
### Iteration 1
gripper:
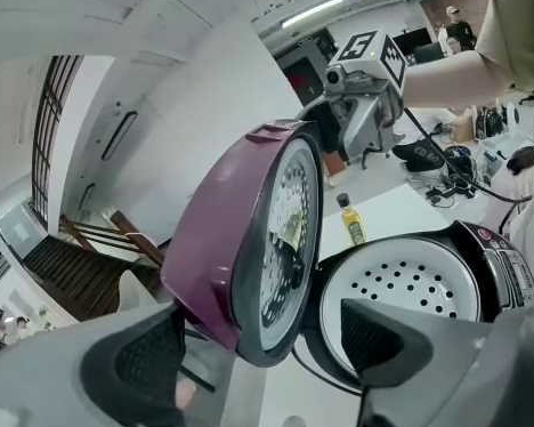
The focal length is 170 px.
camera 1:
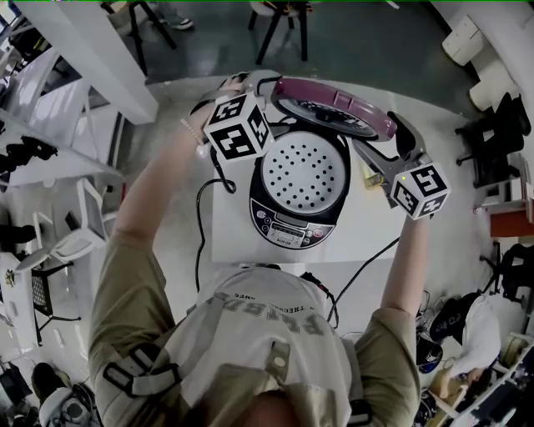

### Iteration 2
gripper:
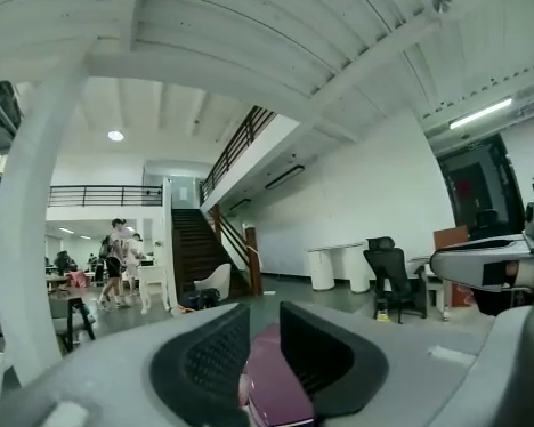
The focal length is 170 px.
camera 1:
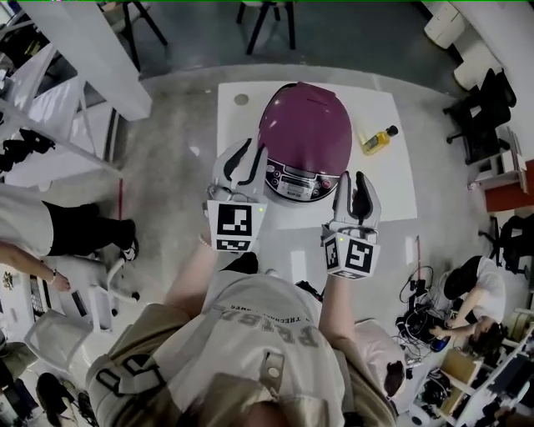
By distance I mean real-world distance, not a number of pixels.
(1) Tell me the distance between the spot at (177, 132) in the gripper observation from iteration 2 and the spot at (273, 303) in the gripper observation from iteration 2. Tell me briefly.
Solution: 701.6 centimeters
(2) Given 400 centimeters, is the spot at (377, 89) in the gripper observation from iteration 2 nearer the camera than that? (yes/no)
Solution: yes
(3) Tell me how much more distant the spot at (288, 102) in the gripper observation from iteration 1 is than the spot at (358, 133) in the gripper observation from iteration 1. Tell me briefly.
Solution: 207.2 centimeters behind.
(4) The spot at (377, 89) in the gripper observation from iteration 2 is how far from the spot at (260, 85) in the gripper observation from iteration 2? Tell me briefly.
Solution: approx 157.2 centimeters
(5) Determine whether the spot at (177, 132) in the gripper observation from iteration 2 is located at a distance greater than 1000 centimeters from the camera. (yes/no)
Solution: no
